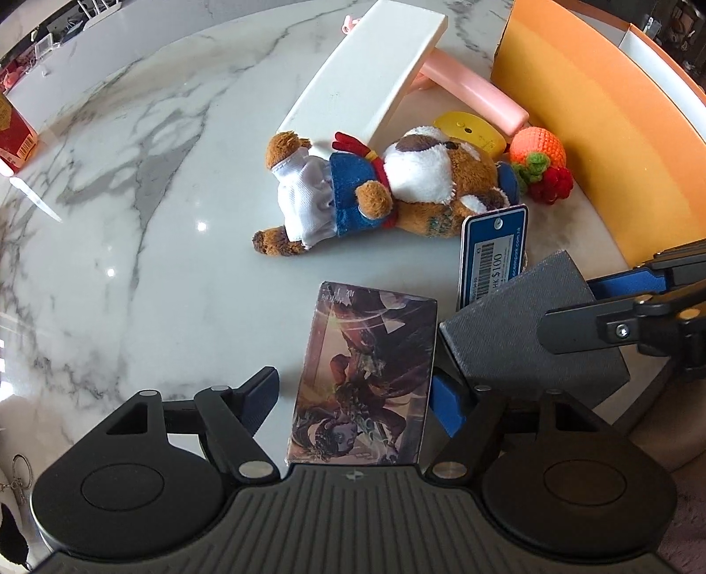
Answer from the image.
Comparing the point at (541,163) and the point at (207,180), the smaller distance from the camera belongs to the point at (541,163).
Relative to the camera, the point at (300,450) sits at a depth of 12 cm.
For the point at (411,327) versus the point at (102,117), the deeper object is the point at (102,117).
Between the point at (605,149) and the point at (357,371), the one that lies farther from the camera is the point at (605,149).
